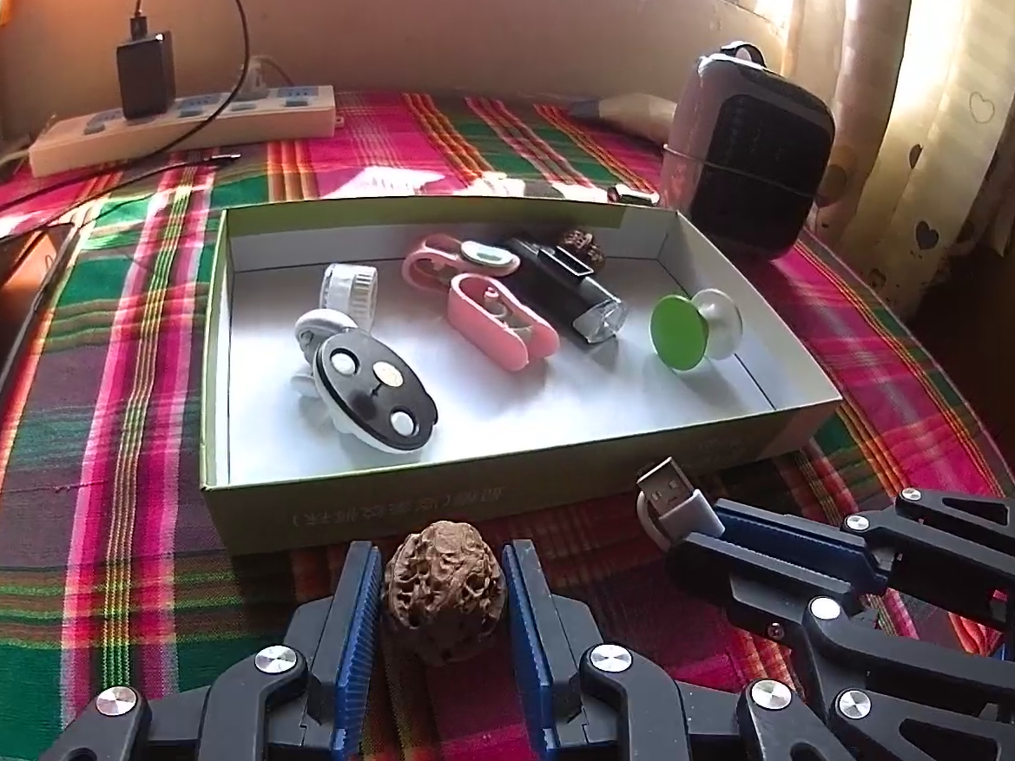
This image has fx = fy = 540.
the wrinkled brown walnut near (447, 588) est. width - 2.6 cm
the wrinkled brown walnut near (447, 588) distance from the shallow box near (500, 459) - 4.7 cm
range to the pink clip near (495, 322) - 20.1 cm
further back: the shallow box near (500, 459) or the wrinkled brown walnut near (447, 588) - the shallow box
